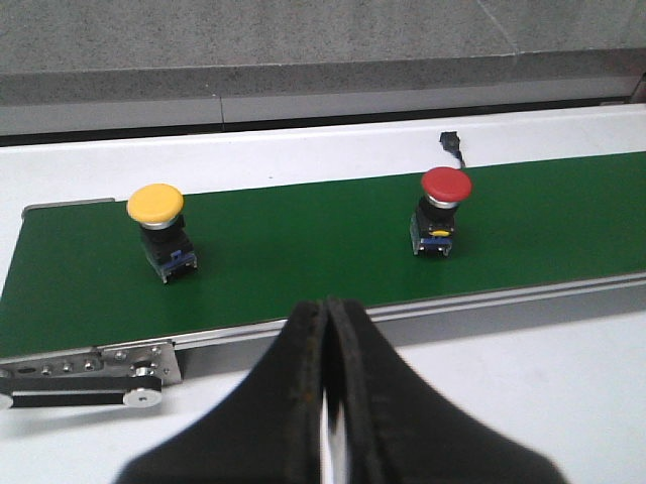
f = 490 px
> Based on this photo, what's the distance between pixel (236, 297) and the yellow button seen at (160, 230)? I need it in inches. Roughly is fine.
3in
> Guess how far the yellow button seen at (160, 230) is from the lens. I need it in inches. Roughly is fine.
14in
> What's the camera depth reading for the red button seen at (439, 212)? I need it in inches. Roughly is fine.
15in
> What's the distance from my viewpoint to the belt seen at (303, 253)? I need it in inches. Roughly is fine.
16in
